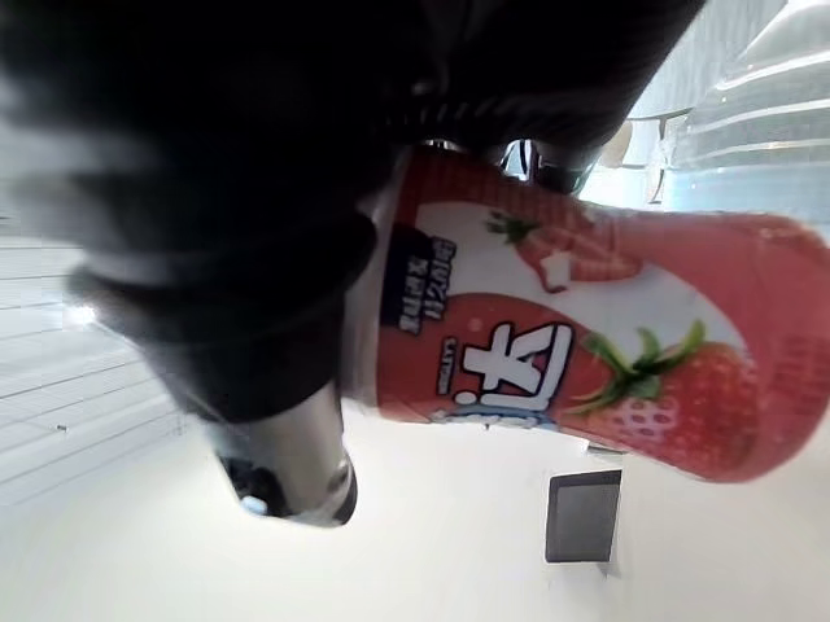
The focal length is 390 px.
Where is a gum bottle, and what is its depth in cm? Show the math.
Pixel: (584, 337)
Opposite edges: (573, 433), (615, 210)
Size in pixels = √((615 − 573)² + (433 − 210)²) = 227 px
True size ≈ 4.9 cm
Depth = focal length × true size / size in pixels = 390 × 4.9 / 227 = 8.4 cm
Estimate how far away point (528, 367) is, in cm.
8.0
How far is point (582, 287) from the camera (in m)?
0.08
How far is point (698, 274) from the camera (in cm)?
7.6
